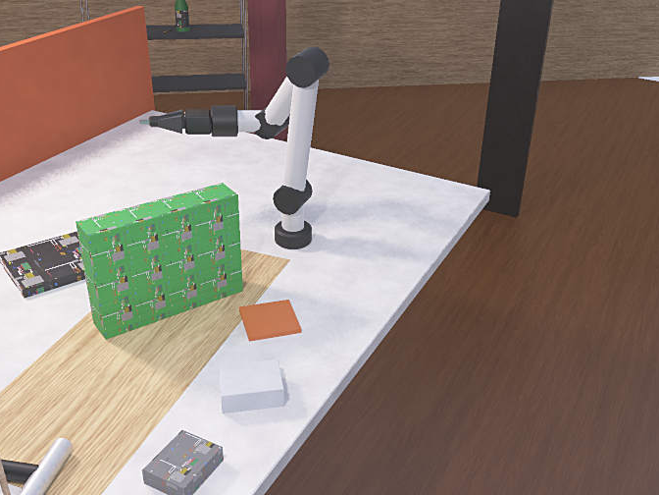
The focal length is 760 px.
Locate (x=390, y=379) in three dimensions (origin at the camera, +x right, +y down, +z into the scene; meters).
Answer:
(0.191, 0.411, 2.379)

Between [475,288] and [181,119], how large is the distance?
157.8 cm

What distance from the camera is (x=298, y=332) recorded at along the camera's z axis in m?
1.315

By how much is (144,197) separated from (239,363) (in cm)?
67.6

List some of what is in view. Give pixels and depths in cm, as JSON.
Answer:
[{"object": "box", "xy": [251, 386], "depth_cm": 114.7}, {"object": "tile", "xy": [269, 320], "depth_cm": 133.1}]

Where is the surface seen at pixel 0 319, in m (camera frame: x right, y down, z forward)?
(-0.563, 0.124, 1.340)

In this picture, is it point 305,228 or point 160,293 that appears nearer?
point 160,293

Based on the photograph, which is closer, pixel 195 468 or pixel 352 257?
pixel 195 468

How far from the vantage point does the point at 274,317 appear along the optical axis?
1.339 meters

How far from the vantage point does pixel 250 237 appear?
1.594 metres

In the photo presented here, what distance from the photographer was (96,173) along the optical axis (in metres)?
1.839

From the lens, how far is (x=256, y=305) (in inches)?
53.87

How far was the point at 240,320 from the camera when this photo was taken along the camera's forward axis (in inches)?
52.97

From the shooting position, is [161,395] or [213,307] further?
[213,307]

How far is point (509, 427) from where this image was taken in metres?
2.203

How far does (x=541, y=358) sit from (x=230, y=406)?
158.0cm

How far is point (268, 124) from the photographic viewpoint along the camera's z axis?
157.6 centimetres

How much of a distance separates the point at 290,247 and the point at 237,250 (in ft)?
0.633
